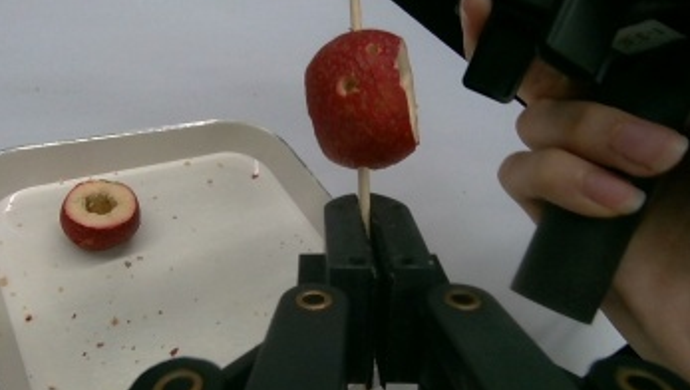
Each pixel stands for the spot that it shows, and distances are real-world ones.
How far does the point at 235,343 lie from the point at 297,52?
0.888 feet

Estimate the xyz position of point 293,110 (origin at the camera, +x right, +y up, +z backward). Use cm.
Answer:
(-3.7, 5.9, -30.3)

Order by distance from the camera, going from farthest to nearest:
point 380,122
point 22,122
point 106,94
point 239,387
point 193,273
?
1. point 106,94
2. point 22,122
3. point 193,273
4. point 380,122
5. point 239,387

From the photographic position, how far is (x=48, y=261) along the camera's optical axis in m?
0.160

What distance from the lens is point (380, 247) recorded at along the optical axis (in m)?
0.087

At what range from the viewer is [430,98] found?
0.398 meters

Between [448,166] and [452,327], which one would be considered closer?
[452,327]

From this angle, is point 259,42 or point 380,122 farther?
point 259,42

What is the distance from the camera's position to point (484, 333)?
0.063 meters

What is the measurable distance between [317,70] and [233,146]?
161 mm

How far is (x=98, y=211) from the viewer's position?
0.558 ft

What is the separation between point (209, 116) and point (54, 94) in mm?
84

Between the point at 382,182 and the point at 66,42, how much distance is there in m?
0.220

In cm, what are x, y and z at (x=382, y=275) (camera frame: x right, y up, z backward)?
(0.7, -1.5, -8.1)

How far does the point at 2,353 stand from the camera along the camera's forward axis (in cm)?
12.8

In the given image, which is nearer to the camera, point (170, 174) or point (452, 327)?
point (452, 327)

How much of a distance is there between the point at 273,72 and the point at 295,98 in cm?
3.4

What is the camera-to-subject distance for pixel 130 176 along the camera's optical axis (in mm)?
205

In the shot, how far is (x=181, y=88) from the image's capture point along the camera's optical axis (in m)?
0.274

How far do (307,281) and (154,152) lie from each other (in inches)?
6.33

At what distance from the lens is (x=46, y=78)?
23.4 centimetres

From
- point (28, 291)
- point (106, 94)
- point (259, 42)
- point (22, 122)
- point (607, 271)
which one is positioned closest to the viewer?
point (607, 271)

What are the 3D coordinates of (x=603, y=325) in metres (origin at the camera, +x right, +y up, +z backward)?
(0.152, -0.077, -0.261)
